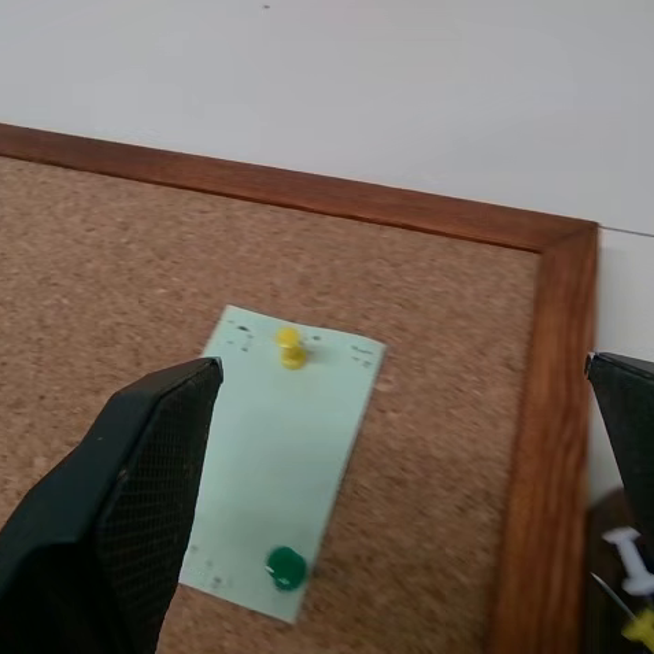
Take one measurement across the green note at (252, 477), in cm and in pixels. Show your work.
Physical size ~ 7.3 cm
Edge pixels: (213, 595), (303, 325)
Size in pixels = sqrt((303 - 213)**2 + (595 - 325)**2) = 285 px
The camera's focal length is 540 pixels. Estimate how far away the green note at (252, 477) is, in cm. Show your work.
Depth = focal length * physical size / size in pixels = 540 * 7.3 / 285 = 13.8 cm
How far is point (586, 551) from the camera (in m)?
0.119
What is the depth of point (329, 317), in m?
0.160
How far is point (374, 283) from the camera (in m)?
0.168
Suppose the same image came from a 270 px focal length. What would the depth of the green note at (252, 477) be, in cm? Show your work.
Depth = focal length * physical size / size in pixels = 270 * 7.3 / 285 = 6.9 cm
